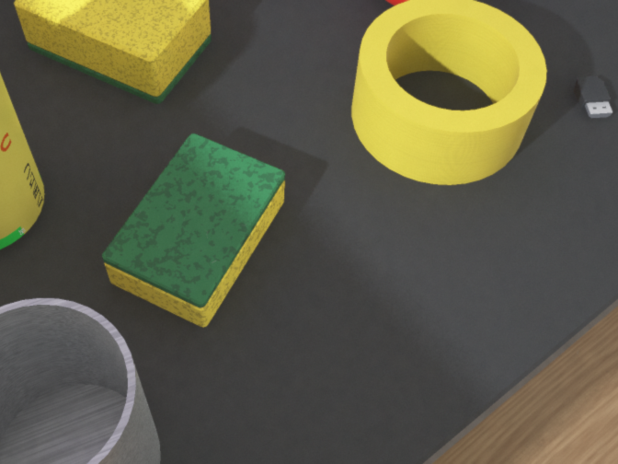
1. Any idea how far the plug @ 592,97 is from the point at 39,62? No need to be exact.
14 in
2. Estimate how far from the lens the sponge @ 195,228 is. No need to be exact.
16 in
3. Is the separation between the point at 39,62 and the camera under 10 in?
no
